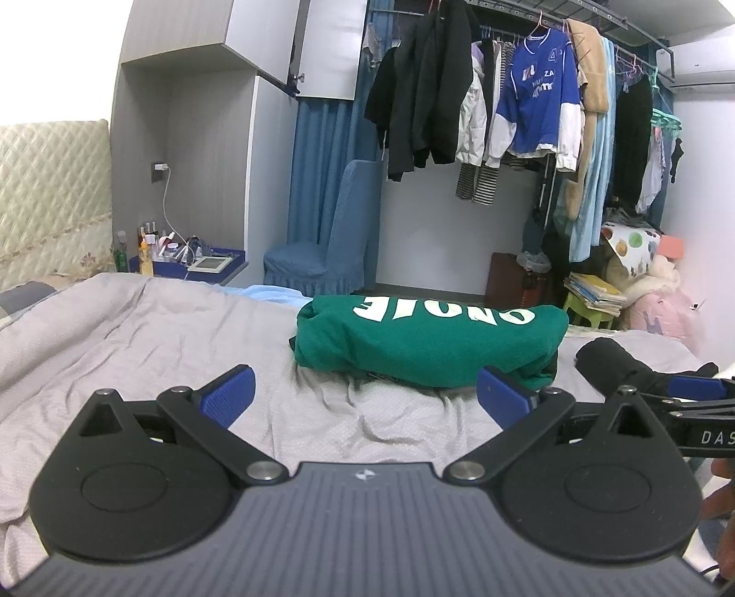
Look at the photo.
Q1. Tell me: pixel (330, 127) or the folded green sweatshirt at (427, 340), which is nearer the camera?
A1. the folded green sweatshirt at (427, 340)

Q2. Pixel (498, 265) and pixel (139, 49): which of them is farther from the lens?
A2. pixel (498, 265)

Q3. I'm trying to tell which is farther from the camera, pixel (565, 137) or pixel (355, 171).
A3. pixel (355, 171)

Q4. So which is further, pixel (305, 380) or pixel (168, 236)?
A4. pixel (168, 236)

